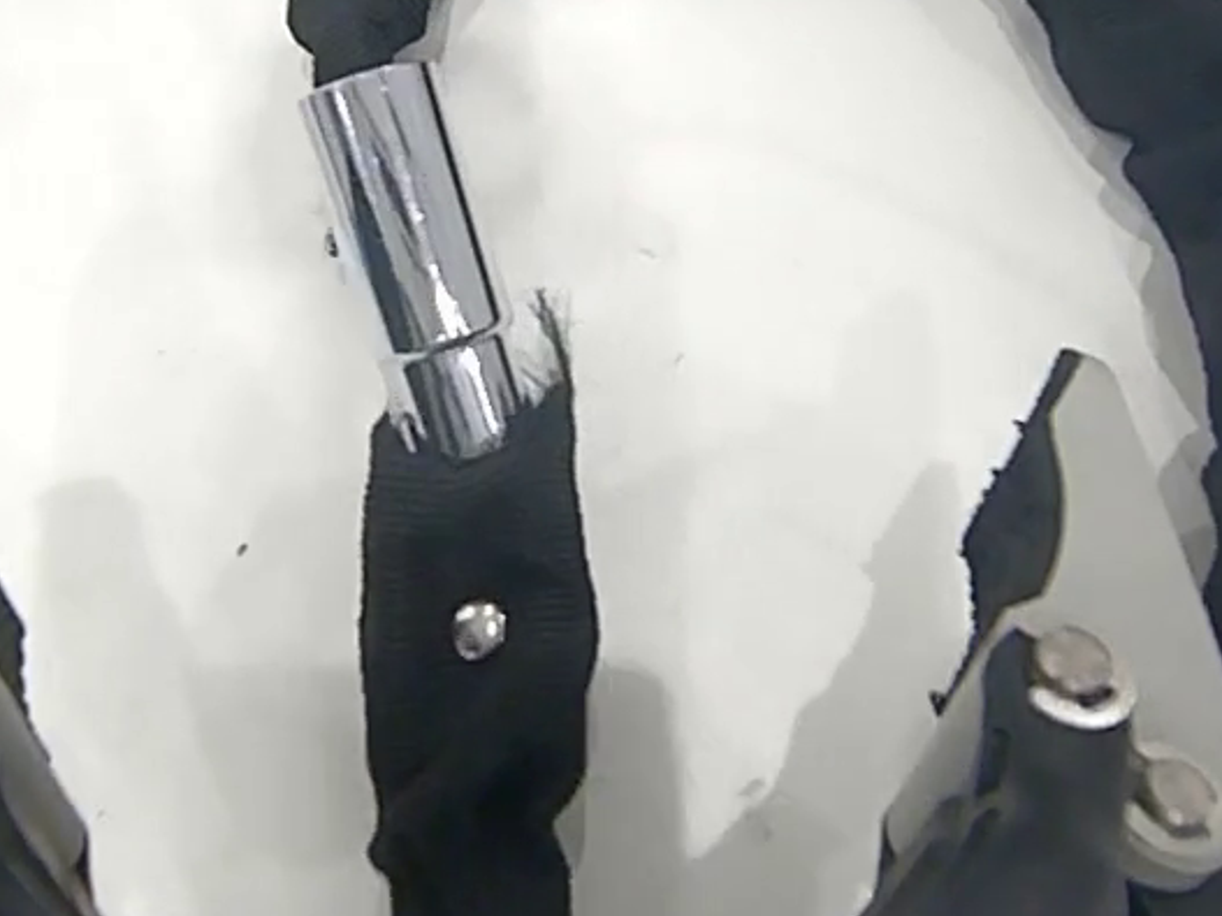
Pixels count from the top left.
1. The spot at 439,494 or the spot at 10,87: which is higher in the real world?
spot at 439,494
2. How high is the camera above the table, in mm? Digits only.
151
